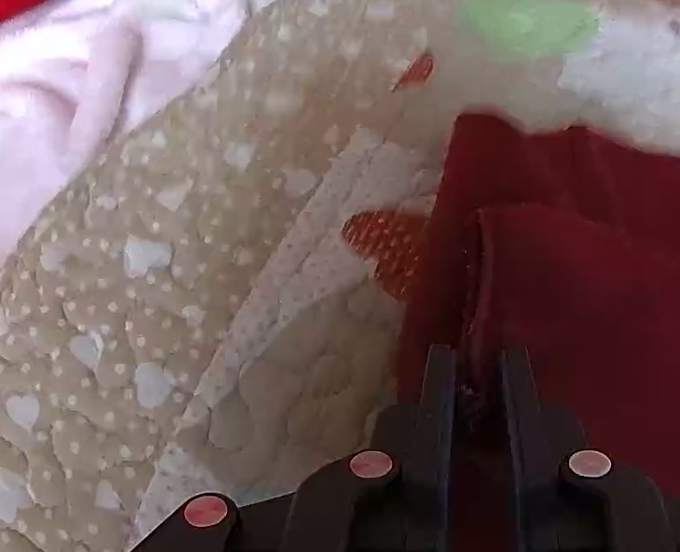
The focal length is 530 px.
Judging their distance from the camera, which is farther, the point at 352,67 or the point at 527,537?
the point at 352,67

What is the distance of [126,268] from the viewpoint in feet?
0.607

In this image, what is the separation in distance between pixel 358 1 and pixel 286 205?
0.511 feet

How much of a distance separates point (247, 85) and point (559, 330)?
0.585 ft

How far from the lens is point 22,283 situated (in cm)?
17.5

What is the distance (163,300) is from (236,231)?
0.039 metres

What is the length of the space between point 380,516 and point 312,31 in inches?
10.06

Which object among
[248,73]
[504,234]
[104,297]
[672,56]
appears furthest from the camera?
[672,56]

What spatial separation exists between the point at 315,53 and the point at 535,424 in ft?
0.742

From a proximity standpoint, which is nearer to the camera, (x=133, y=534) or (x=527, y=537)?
(x=527, y=537)

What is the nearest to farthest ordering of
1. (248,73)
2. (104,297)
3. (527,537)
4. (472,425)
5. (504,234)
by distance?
1. (527,537)
2. (472,425)
3. (504,234)
4. (104,297)
5. (248,73)

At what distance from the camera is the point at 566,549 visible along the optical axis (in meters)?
0.062

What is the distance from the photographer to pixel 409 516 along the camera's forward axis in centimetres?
7.2

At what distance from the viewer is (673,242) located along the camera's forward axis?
0.629 ft

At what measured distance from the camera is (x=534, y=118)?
0.245 meters

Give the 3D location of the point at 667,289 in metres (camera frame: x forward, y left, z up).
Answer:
(0.161, -0.113, -0.006)

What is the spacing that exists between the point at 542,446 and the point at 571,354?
70mm

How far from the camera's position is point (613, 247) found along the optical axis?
0.534 ft

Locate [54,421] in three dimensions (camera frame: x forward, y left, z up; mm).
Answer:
(154, 97, -48)

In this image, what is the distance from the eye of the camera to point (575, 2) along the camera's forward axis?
0.296 metres

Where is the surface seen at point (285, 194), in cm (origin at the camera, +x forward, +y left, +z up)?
(21.0, 2.2, 3.2)

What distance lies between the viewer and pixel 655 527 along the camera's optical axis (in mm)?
56

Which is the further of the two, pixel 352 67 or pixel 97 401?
pixel 352 67
